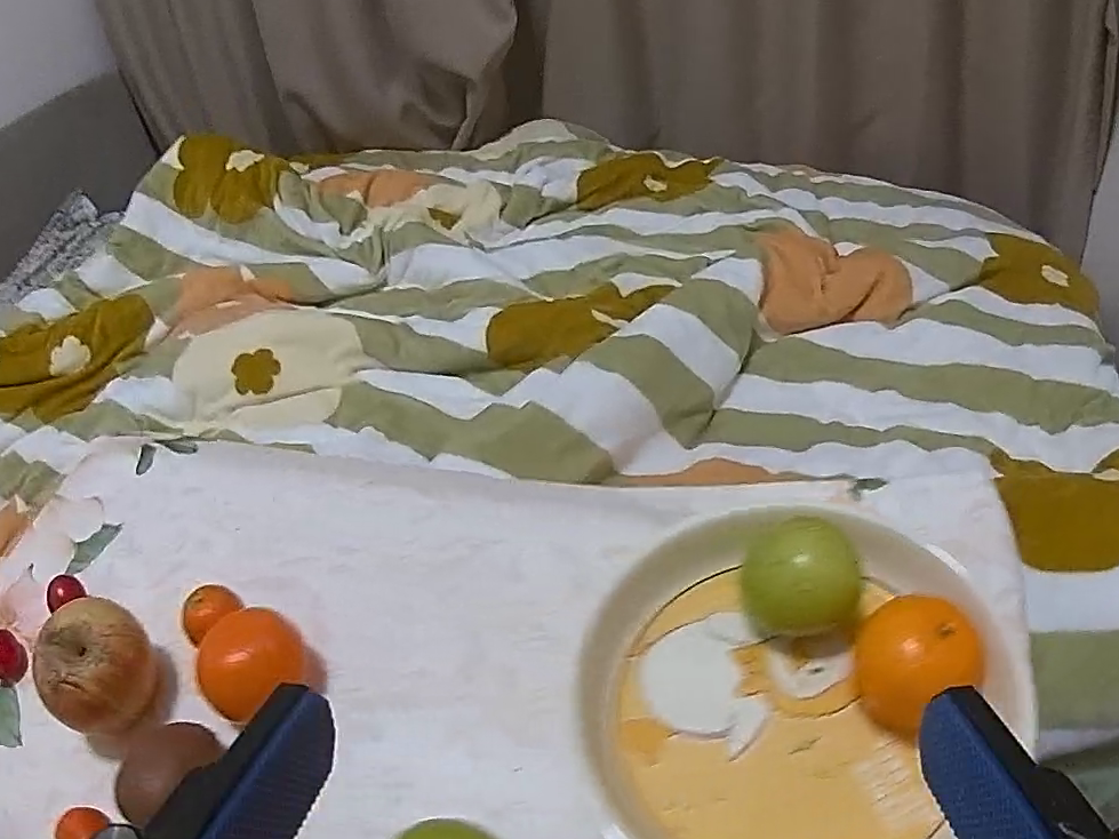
**Please determine how far apart the green fruit at 800,574 and the small orange at 209,600 are.**
Estimated: 0.289 m.

**How much is the width of the green fruit at 800,574?**
The green fruit at 800,574: about 0.053 m.

